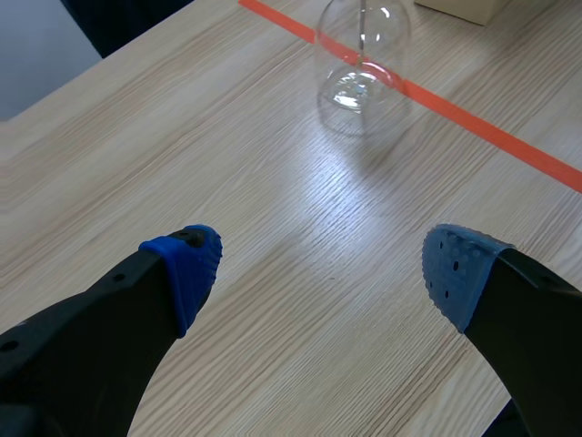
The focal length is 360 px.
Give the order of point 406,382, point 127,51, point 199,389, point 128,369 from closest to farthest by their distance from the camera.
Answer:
point 128,369 < point 406,382 < point 199,389 < point 127,51

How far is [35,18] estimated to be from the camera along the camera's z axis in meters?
0.655

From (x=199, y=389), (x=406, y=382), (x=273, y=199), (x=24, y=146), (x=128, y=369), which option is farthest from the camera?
(x=24, y=146)

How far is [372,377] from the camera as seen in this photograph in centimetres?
25.8

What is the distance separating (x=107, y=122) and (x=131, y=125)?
1.38 inches

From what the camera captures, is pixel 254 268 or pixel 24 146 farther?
pixel 24 146

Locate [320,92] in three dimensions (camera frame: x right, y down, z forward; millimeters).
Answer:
(28, -143, 379)

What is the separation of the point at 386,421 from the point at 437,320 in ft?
0.269

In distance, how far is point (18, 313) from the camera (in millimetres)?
330

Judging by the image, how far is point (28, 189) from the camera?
40.0 centimetres

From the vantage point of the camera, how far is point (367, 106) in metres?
0.365

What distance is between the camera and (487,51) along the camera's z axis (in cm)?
38.3

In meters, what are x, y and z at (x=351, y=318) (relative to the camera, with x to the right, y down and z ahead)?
(0.045, 0.072, 0.279)

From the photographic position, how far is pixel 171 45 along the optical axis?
477 mm

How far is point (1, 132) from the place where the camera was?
45.2 centimetres

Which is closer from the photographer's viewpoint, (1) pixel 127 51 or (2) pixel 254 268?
(2) pixel 254 268

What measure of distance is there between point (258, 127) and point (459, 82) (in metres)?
0.216

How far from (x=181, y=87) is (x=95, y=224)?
193 mm

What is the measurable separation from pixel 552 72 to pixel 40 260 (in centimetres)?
54.8

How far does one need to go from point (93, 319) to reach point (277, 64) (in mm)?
414

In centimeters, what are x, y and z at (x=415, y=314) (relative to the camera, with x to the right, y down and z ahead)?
(9.2, 6.7, 27.2)

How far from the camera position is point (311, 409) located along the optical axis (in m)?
0.255

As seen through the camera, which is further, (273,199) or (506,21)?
(506,21)
